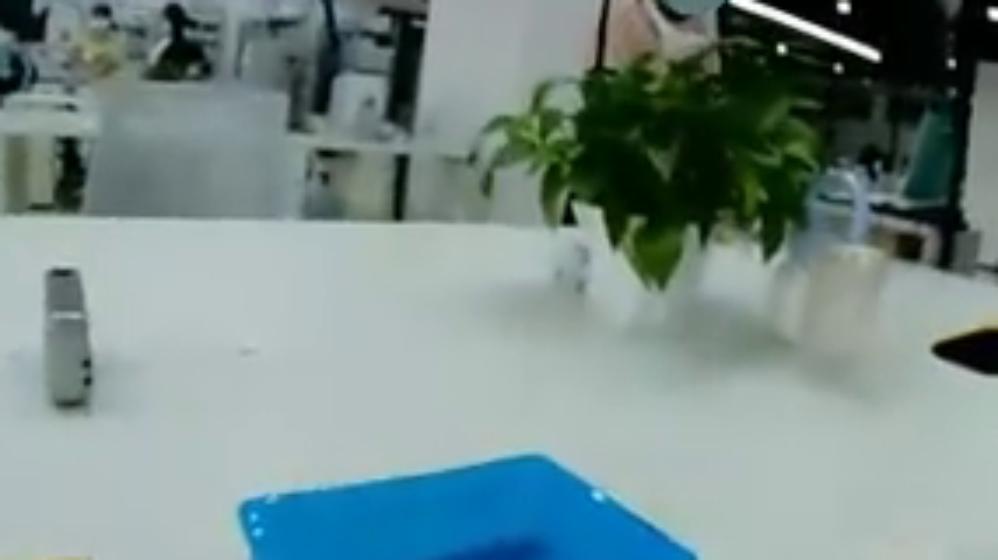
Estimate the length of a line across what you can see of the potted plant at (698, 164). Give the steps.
Physical span ≈ 33.2 cm
Edge pixels: (541, 199), (818, 139)
Apparent span = √((818 - 541)² + (199 - 139)²) = 283 px
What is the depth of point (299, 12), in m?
5.05
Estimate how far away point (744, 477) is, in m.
0.48
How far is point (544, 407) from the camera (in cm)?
57.5
